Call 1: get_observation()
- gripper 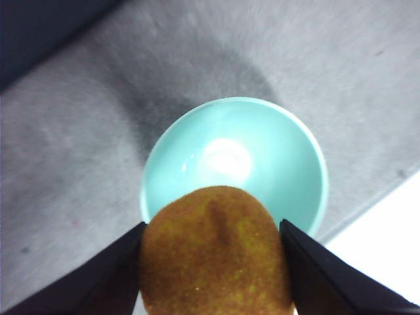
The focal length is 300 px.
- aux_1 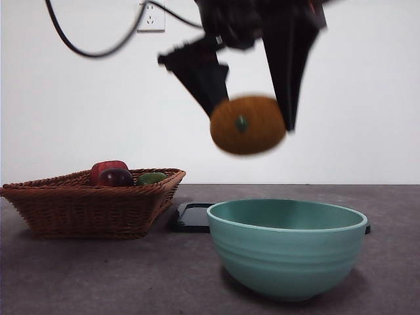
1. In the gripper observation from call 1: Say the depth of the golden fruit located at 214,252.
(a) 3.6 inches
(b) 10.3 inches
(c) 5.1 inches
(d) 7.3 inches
a
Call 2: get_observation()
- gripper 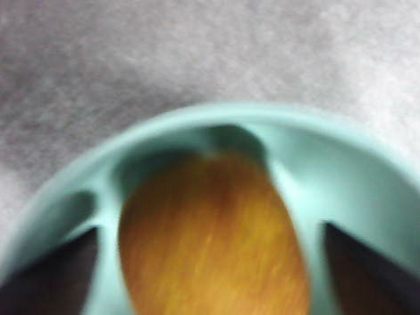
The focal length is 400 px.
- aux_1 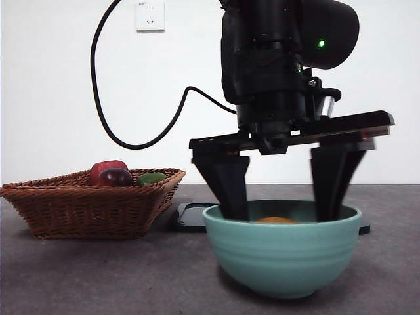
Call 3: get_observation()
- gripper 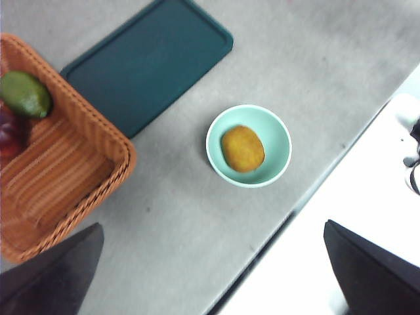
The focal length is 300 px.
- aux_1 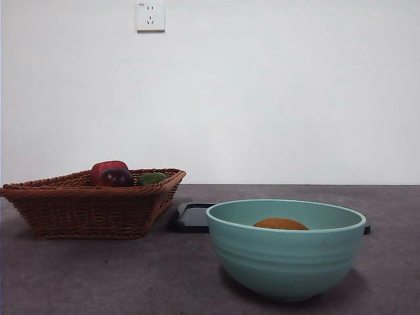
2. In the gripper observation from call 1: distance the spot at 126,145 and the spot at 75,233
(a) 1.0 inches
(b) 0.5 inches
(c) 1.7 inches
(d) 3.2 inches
d
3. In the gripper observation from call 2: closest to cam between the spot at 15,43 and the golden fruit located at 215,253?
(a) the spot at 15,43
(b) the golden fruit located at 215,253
b
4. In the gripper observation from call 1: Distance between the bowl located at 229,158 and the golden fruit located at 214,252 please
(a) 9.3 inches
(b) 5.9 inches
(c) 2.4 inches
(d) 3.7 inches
b
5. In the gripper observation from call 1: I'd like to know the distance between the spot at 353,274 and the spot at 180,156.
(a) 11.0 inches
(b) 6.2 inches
b
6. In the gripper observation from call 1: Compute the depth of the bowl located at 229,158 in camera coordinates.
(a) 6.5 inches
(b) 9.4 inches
b
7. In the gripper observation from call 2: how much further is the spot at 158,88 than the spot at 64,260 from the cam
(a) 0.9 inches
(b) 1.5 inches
b
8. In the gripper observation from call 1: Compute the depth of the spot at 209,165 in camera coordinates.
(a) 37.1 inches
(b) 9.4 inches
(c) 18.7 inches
b
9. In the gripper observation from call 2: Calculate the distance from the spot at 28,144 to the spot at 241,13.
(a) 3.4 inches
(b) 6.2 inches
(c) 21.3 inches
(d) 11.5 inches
a
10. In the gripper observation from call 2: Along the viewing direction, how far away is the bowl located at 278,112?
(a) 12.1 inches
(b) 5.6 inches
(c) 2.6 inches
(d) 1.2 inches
b
